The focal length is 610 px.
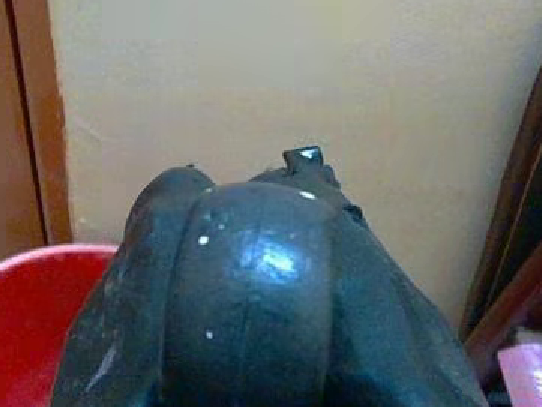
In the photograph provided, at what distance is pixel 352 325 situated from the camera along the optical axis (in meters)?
0.062

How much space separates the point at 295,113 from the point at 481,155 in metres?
0.195

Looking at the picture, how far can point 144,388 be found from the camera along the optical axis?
0.189 ft

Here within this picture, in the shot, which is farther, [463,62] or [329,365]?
[463,62]

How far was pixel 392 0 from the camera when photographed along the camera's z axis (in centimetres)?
50.9

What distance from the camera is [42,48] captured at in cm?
52.8

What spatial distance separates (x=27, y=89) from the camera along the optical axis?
561 mm

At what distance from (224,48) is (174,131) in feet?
0.363

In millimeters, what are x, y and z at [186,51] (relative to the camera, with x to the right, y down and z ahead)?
(-76, -137, 538)

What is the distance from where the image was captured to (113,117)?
592 mm

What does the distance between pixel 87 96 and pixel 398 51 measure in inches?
11.52

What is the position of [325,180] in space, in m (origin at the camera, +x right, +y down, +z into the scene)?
(0.007, -0.003, 0.086)

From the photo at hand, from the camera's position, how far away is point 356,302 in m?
0.063

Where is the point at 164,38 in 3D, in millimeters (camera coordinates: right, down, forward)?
(-94, -147, 527)

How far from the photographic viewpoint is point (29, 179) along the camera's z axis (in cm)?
65.2

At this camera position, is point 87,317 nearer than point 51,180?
Yes

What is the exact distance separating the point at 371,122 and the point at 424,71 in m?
0.069

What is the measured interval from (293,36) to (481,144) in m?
0.226

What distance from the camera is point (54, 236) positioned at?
28.23 inches

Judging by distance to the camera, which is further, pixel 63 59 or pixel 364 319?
pixel 63 59

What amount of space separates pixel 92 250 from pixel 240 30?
11.70 inches
